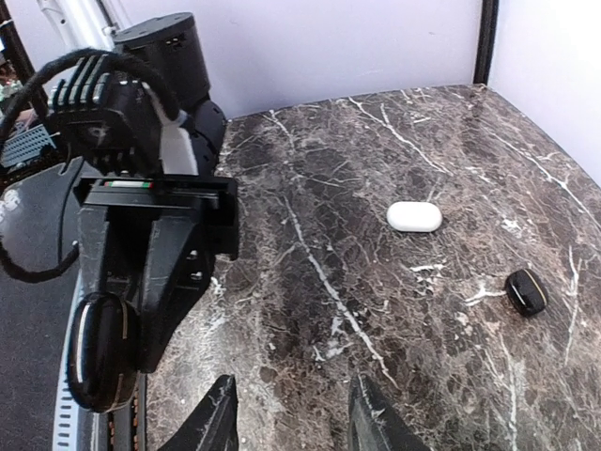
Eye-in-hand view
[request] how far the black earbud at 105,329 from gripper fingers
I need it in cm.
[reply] 7.7 cm
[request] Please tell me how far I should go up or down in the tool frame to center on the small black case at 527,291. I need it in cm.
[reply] 8.9 cm down
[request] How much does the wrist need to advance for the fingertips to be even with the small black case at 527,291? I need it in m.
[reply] 0.151 m
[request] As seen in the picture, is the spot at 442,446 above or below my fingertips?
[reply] below
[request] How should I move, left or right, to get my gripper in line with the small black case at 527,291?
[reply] right
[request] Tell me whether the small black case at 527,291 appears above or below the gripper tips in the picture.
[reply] above
